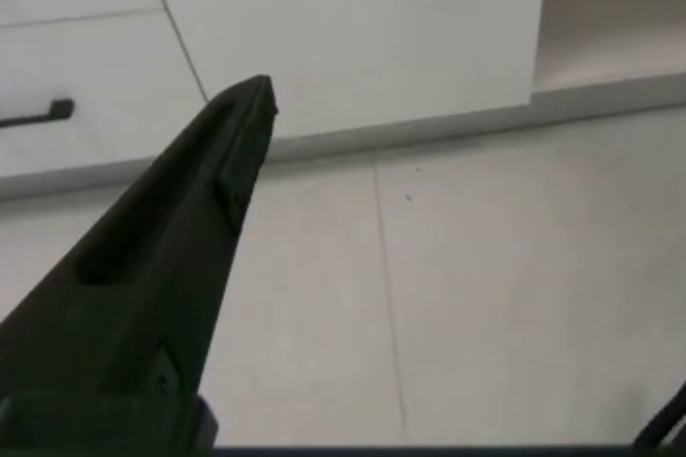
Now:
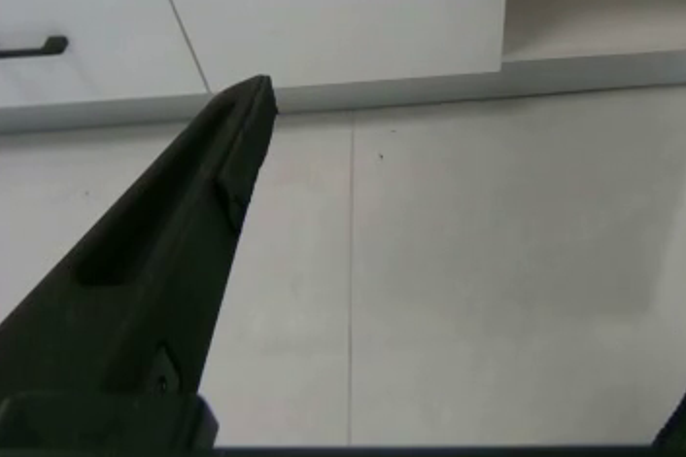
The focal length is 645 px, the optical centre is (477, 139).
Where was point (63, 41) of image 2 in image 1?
[69, 105]
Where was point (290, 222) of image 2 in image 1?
[322, 277]
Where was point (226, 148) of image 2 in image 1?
on the gripper
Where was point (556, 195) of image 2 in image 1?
[595, 227]
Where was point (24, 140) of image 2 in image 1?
[23, 207]
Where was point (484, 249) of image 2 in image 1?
[529, 292]
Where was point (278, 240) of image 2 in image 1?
[312, 297]
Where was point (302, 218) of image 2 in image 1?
[333, 272]
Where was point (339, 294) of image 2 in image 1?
[383, 352]
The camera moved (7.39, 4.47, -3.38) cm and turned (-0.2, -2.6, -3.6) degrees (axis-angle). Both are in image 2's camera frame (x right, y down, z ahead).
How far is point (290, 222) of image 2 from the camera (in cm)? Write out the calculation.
In image 1: (322, 277)
Lens distortion: small
Corrected for the turn = (322, 277) rotated by (0.2, 2.6, 3.6) degrees = (345, 264)
Disparity in x = 345 − 290 = 55 px
Pixels from centre = 345 − 477 = -132 px
Depth = (focal length × move right − pixels from centre × move ahead) / disparity = (645 × 7.39 − (-132) × (-3.38)) / 55 = (4766.55 − 446.16) / 55 = 4320.39 / 55 = 78.6 cm
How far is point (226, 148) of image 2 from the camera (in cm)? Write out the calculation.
In image 1: it moves with the camera, so can't triangulate
Estimated depth ≈ 10.5 cm
